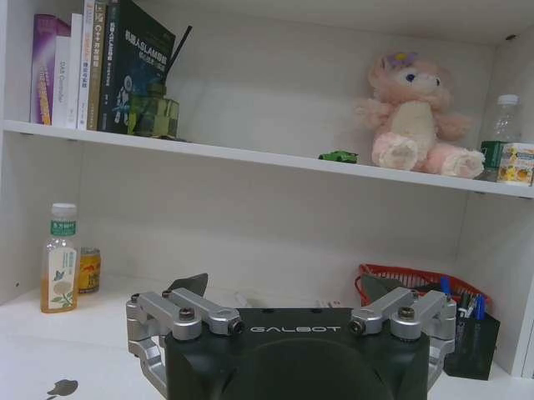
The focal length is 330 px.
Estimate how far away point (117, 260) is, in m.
0.84
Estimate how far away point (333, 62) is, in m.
0.78
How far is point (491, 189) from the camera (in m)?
0.57
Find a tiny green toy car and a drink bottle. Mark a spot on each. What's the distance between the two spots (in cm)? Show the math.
Tiny green toy car: pixel (339, 157), depth ≈ 61.7 cm
Drink bottle: pixel (61, 256), depth ≈ 60.5 cm
Gap in the image plane ≈ 54.9 cm
Depth gap = 61.7 - 60.5 = 1.2 cm
Total distance = √(gap in the image plane² + depth gap²) = √(54.9² + 1.2²) = 54.9 cm
